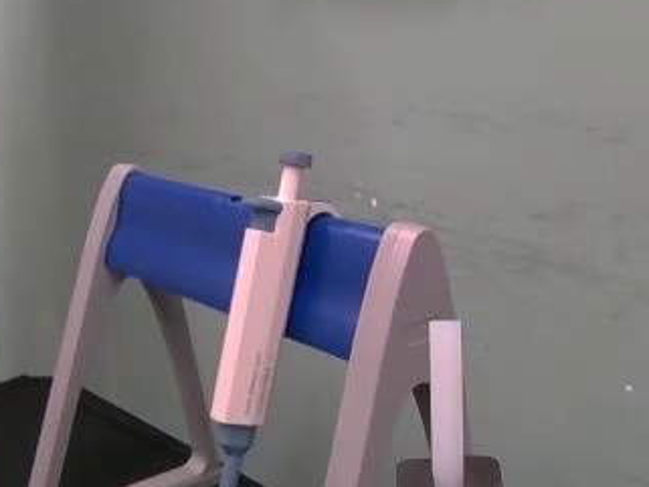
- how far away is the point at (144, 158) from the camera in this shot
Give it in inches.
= 47
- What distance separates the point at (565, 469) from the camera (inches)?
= 31
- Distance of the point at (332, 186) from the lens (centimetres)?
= 95
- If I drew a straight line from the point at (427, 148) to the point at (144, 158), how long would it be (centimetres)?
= 52
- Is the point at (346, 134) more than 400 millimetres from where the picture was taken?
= yes
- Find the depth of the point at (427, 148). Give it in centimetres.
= 84
